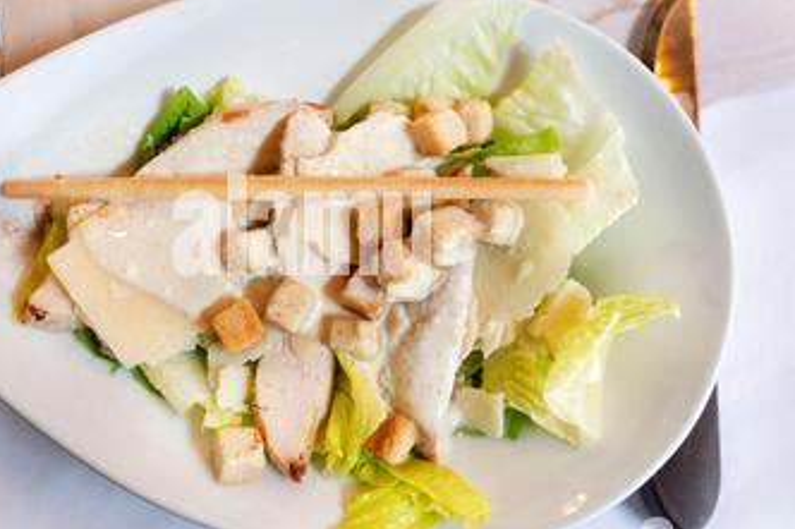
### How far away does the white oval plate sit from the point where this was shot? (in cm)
About 53.6 cm.

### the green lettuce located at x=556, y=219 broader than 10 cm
Nope.

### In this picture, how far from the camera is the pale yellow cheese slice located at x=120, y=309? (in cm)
About 50.4 cm.

